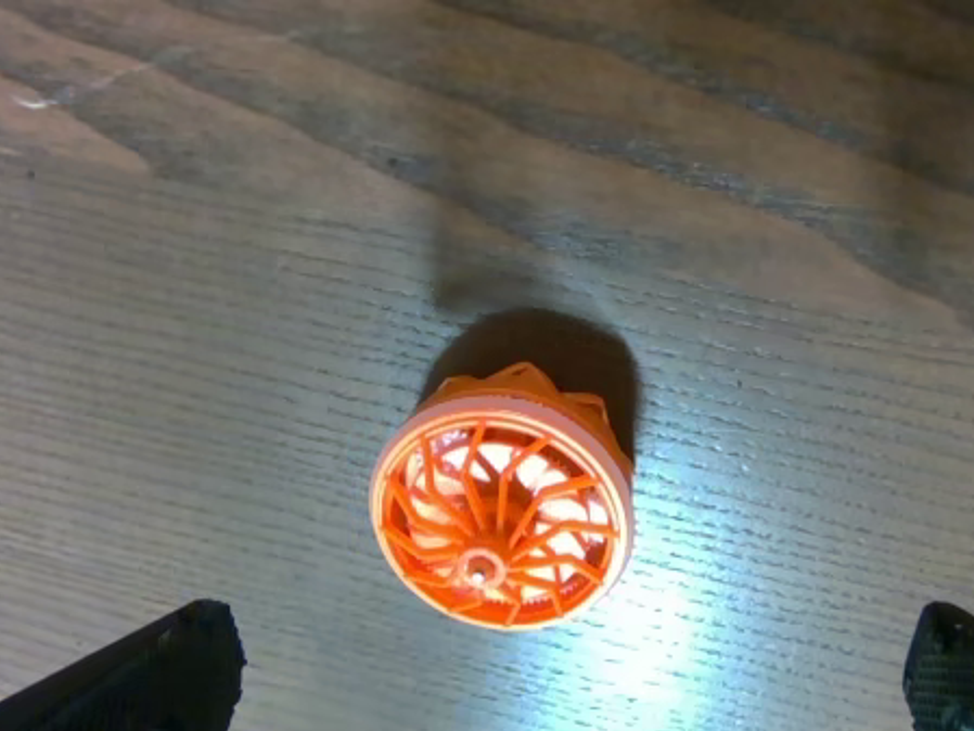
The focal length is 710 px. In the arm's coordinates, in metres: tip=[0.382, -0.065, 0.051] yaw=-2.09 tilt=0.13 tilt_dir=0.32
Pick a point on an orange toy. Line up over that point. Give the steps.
Orange toy: pixel (504, 467)
Where the gripper would land: (574, 508)
Offset right in the image ≈ -0.013 m
Offset up in the image ≈ 0.006 m
Image right, in the arm's axes = (cos(yaw), sin(yaw)) = (cos(-2.09), sin(-2.09)) = (-0.496, -0.868)
Image up, in the arm's axes = (-sin(yaw), cos(yaw)) = (0.868, -0.496)
Move = offset right × image right + offset up × image up = -0.013 × (-0.496, -0.868) + 0.006 × (0.868, -0.496) = (0.012, 0.008) m
Goal = tip + move = (0.382, -0.065) + (0.012, 0.008) = (0.394, -0.057) m
Length of the move = √(0.012² + 0.008²) = 0.014 m
Lined up to begin with (within 0.02 m)? 0.014 < 0.02, so yes
